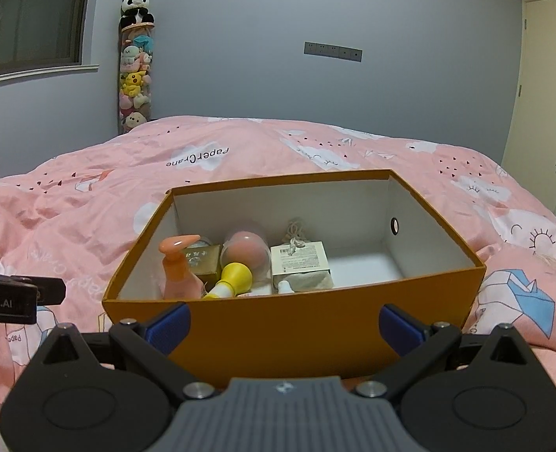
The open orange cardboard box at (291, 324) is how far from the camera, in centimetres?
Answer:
20.0 centimetres
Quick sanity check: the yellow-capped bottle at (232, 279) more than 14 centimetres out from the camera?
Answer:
yes
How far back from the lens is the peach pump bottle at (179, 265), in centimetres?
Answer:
28.7 centimetres
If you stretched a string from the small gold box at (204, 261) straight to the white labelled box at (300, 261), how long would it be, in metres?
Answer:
0.118 metres
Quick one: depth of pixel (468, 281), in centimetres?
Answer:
19.3 centimetres
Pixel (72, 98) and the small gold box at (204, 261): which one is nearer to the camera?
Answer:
the small gold box at (204, 261)
